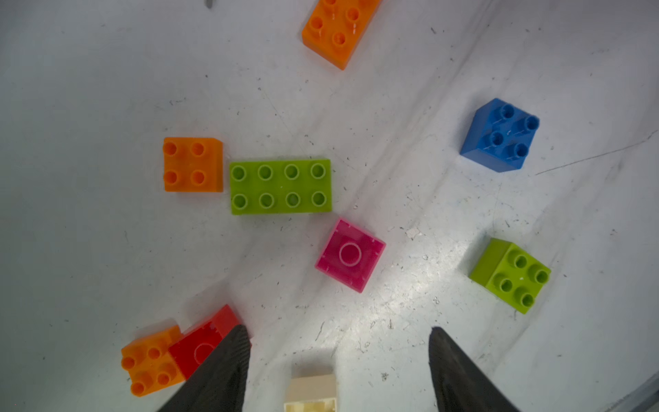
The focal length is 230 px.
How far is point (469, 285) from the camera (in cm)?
15.9
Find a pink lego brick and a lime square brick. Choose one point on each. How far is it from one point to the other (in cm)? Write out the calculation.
Pink lego brick: at (353, 249), depth ≈ 13.6 cm
Lime square brick: at (509, 271), depth ≈ 14.1 cm
Offset in the image plane ≈ 9.6 cm
Depth offset = 14.1 − 13.6 = 0.5 cm
Total distance = √(offset in the image plane² + depth offset²) = √(9.6² + 0.5²) = 9.6 cm
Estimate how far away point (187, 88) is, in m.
0.15
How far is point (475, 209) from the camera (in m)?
0.16
